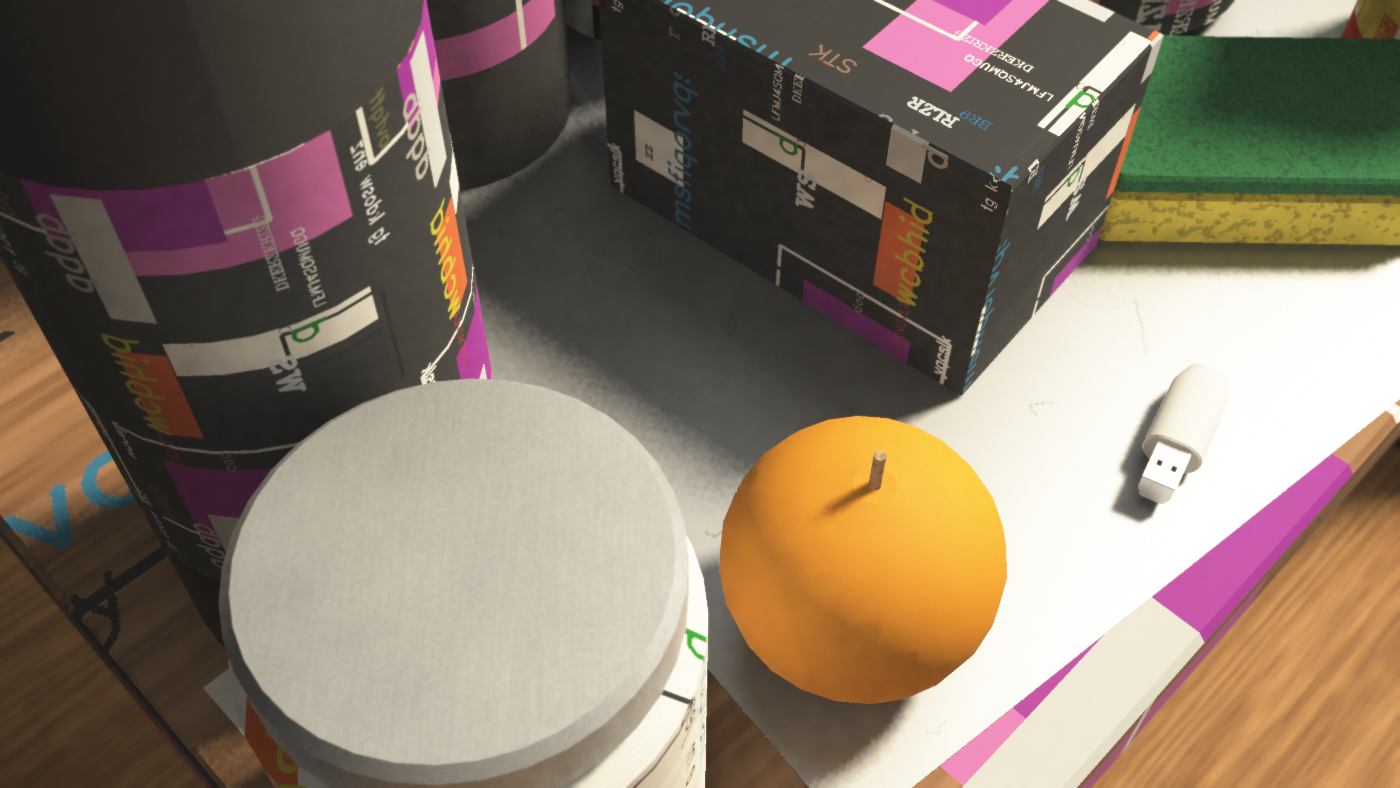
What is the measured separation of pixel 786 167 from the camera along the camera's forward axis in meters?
0.351

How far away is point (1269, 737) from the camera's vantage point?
125.8 centimetres

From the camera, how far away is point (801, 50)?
0.332 meters

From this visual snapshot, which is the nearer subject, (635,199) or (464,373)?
(464,373)

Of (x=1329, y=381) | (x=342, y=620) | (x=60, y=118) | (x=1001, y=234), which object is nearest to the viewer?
(x=60, y=118)

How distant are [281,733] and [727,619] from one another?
140mm

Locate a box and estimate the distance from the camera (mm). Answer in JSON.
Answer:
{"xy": [882, 151], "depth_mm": 324}

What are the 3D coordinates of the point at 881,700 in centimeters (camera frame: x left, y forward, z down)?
(-3.7, 29.2, 6.2)

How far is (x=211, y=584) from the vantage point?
28.9cm

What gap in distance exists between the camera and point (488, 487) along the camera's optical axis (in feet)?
0.734

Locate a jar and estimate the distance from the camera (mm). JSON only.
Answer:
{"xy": [468, 601], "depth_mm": 212}

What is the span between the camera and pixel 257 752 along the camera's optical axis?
21.8 cm

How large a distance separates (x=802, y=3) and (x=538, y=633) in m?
0.191

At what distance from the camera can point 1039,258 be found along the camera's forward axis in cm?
35.3

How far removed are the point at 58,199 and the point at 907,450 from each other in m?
0.162

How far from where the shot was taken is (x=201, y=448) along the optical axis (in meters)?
0.244

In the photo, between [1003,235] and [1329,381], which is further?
[1329,381]

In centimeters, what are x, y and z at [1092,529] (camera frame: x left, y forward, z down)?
(-9.2, 34.0, 3.2)

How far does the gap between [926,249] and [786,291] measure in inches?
2.26
